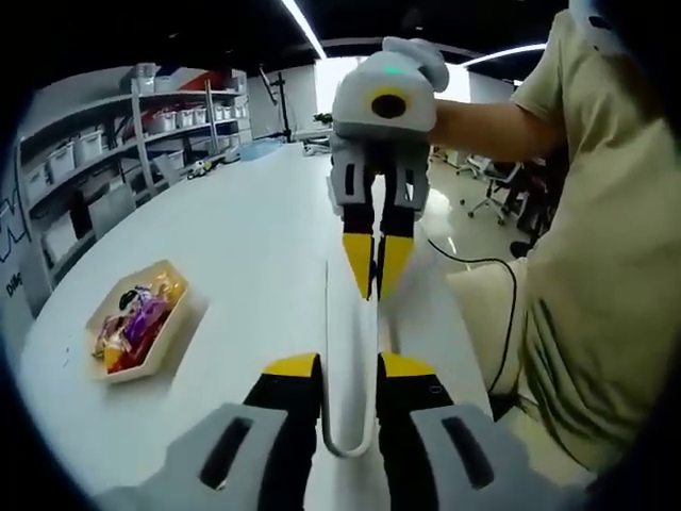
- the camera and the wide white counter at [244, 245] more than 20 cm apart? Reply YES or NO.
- YES
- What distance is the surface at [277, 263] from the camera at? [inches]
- about 11.2 in
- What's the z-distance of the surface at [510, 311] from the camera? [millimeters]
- about 233 mm
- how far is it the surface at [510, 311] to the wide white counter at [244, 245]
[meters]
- about 0.401 m
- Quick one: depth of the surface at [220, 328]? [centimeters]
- about 19.6 cm
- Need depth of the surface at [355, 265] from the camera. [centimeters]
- about 15.4 cm
